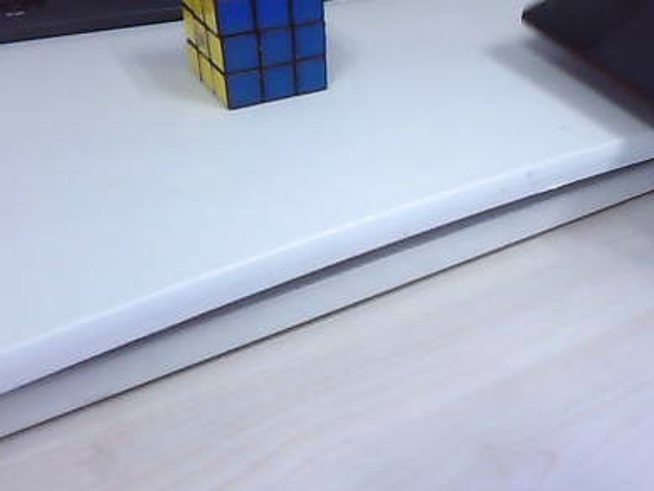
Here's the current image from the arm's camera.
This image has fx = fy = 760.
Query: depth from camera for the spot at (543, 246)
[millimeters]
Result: Around 380mm.
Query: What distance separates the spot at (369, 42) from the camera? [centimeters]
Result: Looks like 45.9cm.
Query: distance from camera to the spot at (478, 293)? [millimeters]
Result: 352mm, roughly.
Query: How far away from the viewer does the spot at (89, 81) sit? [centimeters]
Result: About 42.1cm from the camera.
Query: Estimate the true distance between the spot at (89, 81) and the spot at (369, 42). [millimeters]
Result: Around 159mm.
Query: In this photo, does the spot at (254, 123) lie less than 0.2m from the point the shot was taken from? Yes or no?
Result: no
